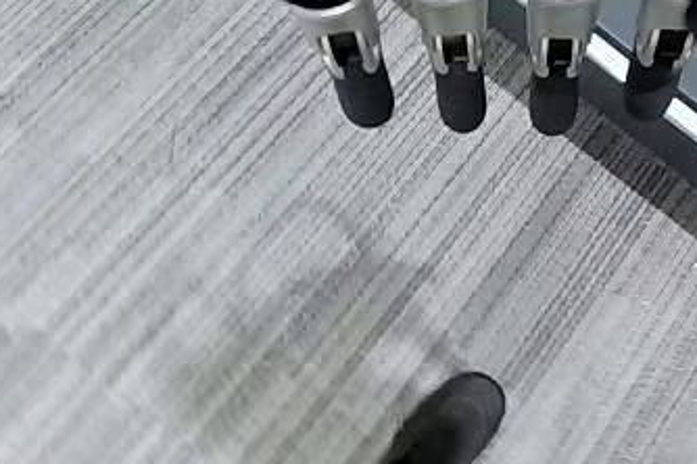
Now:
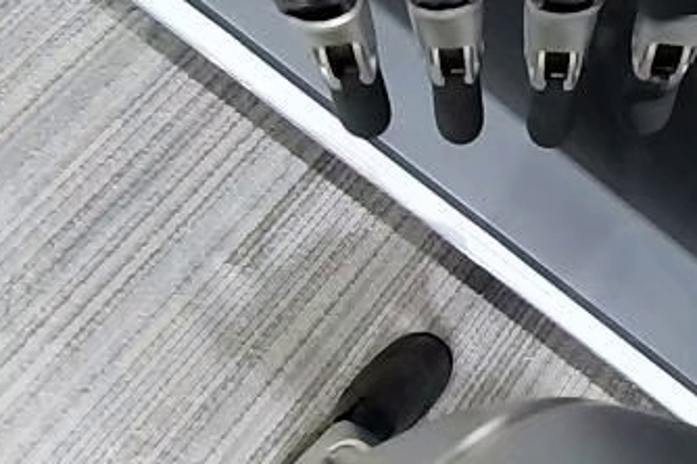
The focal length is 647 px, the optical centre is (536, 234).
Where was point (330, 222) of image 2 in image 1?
hidden
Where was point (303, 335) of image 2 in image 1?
[437, 192]
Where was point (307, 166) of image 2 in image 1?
hidden
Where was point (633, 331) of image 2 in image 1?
out of view
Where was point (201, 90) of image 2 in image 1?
out of view
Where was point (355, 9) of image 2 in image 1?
on the gripper
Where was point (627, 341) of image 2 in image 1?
out of view
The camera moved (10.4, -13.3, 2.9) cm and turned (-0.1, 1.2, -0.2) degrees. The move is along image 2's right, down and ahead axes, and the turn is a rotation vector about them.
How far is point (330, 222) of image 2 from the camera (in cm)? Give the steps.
Match in image 1: hidden, so can't triangulate
Estimated depth: about 60.8 cm
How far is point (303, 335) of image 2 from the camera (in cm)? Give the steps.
Match in image 1: (437, 192)
Lens distortion: small
Without the rotation = (437, 192) rotated by (0.1, -1.2, 0.2) degrees = (423, 190)
Disparity in y = 190 - 335 = -145 px
Pixels from centre = 190 - 234 = -44 px
Depth = (focal length * move down - pixels from centre * move ahead) / disparity = (647 * (-13.3) - (-44) * 2.9) / (-145) = (-8605.1 - (-127.6)) / (-145) = -8477.5 / (-145) = 58.5 cm
